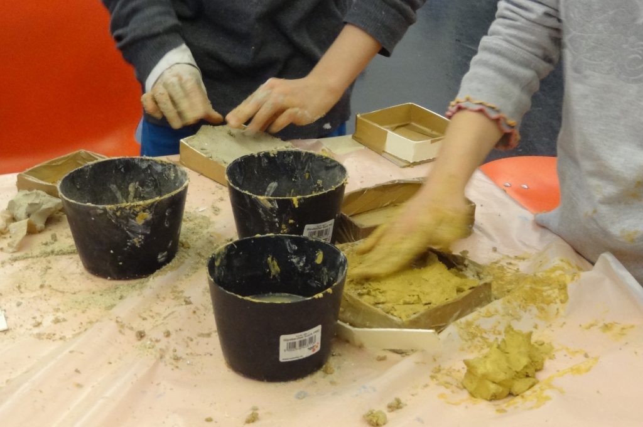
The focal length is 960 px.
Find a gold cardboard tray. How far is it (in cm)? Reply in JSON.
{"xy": [426, 316], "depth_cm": 96.4}
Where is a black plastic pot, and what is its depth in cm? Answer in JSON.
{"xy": [272, 318], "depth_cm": 88.5}
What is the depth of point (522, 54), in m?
1.07
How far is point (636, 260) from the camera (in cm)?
105.5
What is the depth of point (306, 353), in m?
0.92
